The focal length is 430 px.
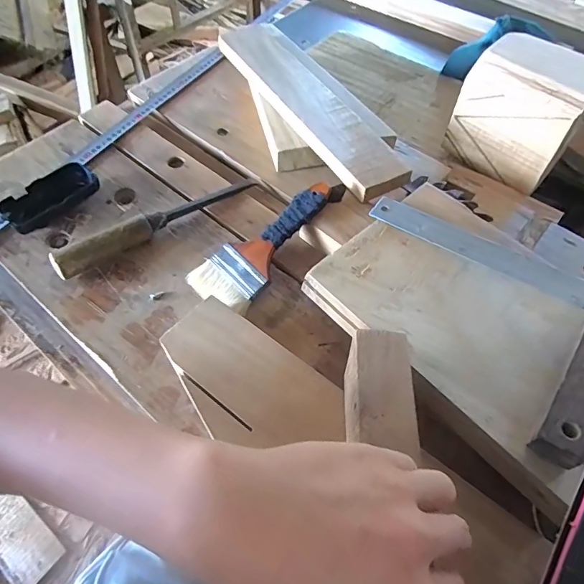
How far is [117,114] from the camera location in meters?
0.64

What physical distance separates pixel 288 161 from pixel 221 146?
0.11 metres

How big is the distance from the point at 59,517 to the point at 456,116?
1.32 meters

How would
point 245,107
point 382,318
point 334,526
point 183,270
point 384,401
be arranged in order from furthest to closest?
1. point 245,107
2. point 183,270
3. point 382,318
4. point 384,401
5. point 334,526

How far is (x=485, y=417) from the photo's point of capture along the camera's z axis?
1.085ft

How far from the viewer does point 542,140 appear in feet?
1.73

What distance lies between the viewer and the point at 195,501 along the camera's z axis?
183mm

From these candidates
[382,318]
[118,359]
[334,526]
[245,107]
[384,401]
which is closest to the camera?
[334,526]

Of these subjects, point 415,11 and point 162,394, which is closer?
point 162,394

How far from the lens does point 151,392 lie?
40.9cm

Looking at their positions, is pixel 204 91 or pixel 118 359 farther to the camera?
pixel 204 91

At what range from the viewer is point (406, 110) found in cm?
71.9

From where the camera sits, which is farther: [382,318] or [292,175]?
[292,175]

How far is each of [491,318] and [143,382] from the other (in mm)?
325

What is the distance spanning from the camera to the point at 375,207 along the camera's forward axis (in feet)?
1.47

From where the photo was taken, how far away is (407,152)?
2.020 ft

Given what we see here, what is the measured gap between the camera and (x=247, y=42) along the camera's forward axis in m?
0.64

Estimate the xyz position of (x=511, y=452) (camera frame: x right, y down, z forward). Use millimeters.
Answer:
(160, 117, 316)

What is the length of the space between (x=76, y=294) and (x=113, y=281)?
0.135 feet

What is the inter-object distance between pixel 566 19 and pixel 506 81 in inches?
25.97

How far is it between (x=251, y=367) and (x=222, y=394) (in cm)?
3.4

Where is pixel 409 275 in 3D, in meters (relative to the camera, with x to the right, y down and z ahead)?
(0.109, -0.015, 0.402)

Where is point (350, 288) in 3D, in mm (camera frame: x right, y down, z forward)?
(53, -4, 392)
